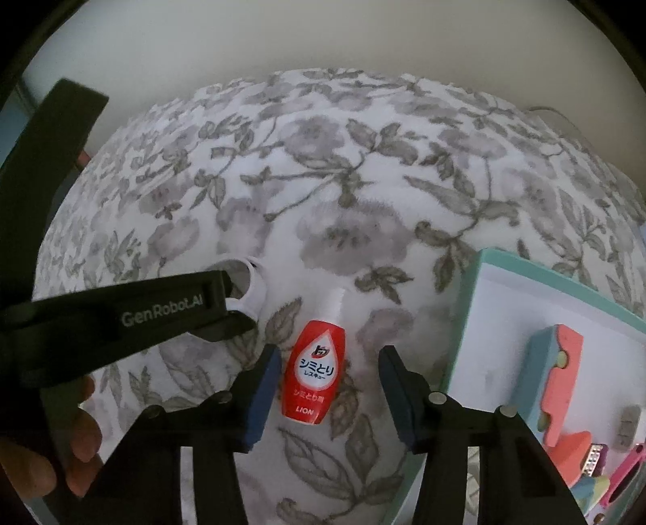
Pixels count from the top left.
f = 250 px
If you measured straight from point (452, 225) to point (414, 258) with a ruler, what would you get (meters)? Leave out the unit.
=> 0.040
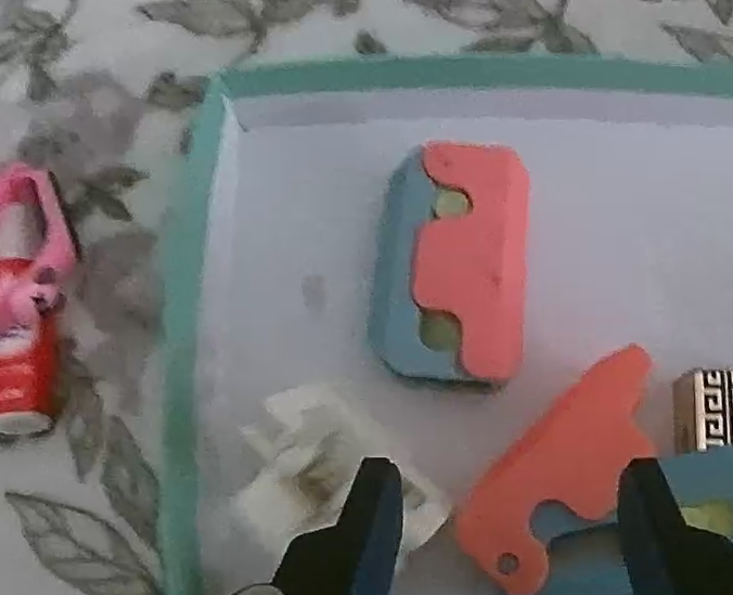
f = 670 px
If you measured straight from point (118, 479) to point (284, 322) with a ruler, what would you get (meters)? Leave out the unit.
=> 0.072
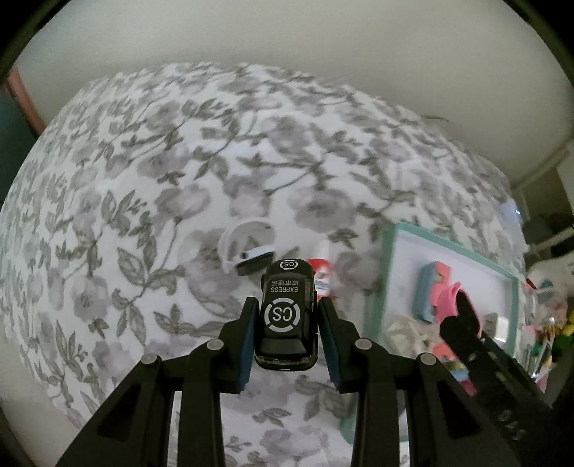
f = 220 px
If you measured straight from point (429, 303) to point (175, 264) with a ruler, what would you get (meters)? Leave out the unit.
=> 0.270
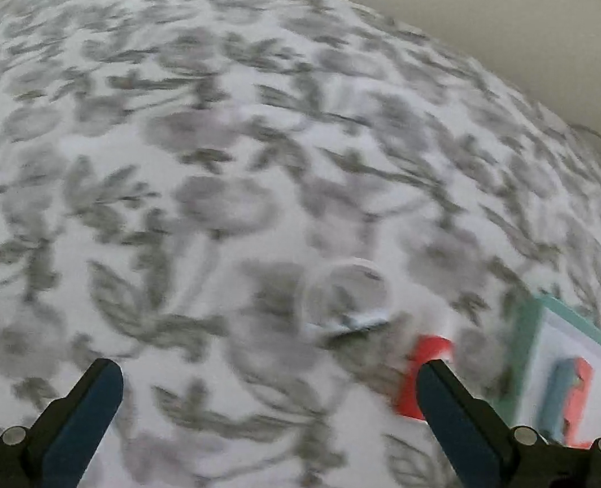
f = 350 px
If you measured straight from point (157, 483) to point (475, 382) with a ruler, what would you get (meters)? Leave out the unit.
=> 0.214
